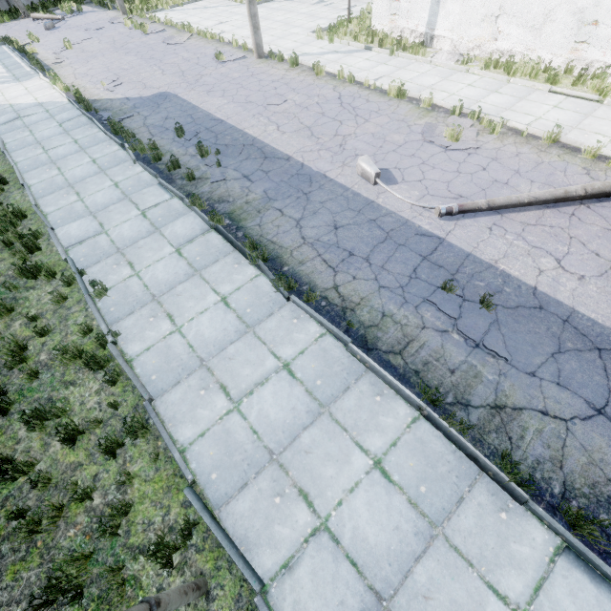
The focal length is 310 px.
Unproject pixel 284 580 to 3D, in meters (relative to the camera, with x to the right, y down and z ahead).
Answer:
(-0.24, 3.20, 3.55)

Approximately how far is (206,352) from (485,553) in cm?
477

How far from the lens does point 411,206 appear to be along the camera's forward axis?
291 inches

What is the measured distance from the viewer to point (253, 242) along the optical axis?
6707 millimetres

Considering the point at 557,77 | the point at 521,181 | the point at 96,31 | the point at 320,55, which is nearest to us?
the point at 521,181

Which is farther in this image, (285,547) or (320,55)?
(320,55)

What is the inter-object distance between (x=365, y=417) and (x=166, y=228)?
637 centimetres

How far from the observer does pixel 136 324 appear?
5934 mm

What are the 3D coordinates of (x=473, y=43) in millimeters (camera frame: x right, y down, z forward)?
(6963, -10890, 12695)

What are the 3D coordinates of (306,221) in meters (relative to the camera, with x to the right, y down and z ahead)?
(0.03, -2.04, 7.37)

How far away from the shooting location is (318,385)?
4.94 meters

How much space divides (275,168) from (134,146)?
5.03 meters

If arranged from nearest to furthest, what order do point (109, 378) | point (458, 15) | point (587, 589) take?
1. point (587, 589)
2. point (109, 378)
3. point (458, 15)

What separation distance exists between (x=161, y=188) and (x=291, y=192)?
3767mm

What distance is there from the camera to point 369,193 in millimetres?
7832

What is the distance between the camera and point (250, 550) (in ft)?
12.3

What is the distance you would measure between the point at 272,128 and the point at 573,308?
9.78 m

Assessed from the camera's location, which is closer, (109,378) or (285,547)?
(285,547)

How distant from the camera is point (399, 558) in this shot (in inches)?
142

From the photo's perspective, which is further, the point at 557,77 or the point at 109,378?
the point at 557,77

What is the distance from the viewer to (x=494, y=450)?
4203 mm

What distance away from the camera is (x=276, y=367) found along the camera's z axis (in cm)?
517

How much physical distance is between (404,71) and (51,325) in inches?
588
